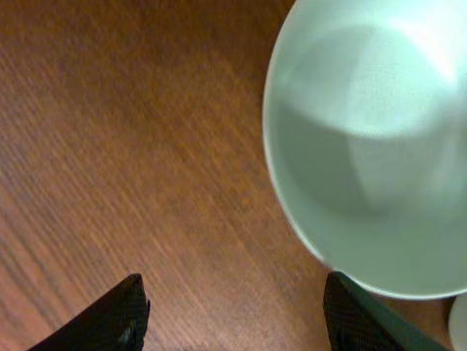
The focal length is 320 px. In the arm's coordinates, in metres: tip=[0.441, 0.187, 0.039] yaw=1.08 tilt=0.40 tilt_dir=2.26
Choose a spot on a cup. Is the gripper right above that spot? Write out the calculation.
Cup: at (408, 103)
Spot straight below the gripper: (218, 242)
Error right in the picture ≈ 0.087 m
Error up in the picture ≈ 0.064 m
Picture right, in the arm's axes = (cos(yaw), sin(yaw)) = (cos(1.08), sin(1.08)) = (0.471, 0.882)
Picture up, in the arm's axes = (-sin(yaw), cos(yaw)) = (-0.882, 0.471)
Move = error right × picture right + error up × picture up = 0.087 × (0.471, 0.882) + 0.064 × (-0.882, 0.471) = (-0.015, 0.107) m
New position = tip + move = (0.441, 0.187) + (-0.015, 0.107) = (0.426, 0.294) m
Distance to move = √((-0.015)² + 0.107²) = 0.108 m
Lined up (within 0.02 m)? 0.108 ≥ 0.02, so no
